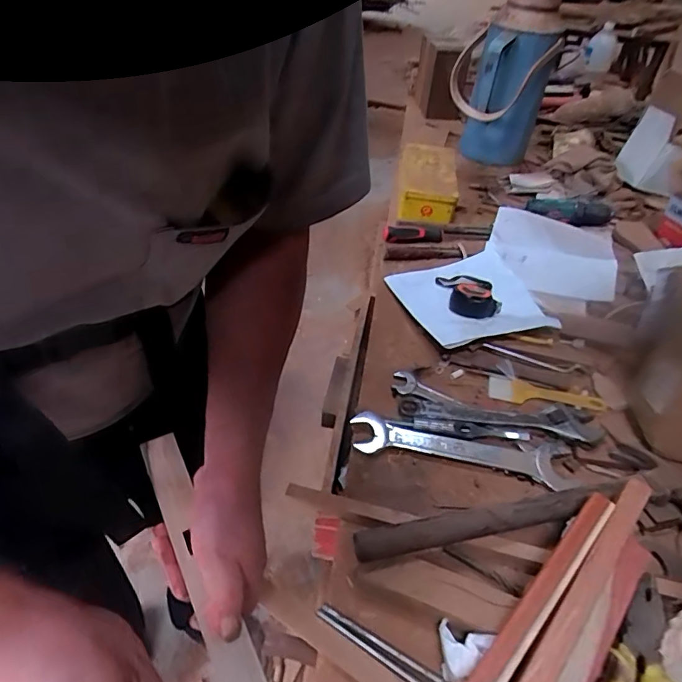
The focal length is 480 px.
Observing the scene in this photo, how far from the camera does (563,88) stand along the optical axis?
4.427 ft

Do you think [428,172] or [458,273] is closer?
[458,273]

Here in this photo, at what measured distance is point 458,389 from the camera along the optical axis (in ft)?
2.047

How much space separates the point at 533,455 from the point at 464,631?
22.0 cm

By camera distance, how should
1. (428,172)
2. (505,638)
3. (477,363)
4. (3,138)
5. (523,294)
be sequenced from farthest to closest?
1. (428,172)
2. (523,294)
3. (477,363)
4. (505,638)
5. (3,138)

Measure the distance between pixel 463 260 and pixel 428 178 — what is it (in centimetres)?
22.2

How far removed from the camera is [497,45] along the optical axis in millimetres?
906

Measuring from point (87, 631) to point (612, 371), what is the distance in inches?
24.88

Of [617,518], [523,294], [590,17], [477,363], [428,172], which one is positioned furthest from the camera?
[590,17]

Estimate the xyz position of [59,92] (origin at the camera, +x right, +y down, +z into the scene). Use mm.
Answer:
(-104, -91, 176)

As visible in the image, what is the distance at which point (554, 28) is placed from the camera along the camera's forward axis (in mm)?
899

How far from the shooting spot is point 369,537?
1.396 ft

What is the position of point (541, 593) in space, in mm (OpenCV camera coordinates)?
(163, 206, 390)

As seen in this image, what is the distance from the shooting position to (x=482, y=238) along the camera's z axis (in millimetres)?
870

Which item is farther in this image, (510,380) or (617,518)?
(510,380)

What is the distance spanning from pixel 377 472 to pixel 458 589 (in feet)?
0.479

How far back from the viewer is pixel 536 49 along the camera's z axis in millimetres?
912

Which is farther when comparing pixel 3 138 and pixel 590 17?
pixel 590 17

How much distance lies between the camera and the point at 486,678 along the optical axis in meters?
0.353

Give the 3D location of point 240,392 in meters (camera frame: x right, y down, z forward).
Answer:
(-0.083, 0.042, 0.393)

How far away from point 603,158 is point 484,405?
28.37 inches

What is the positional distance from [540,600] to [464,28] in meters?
1.794

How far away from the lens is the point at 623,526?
42.2 centimetres
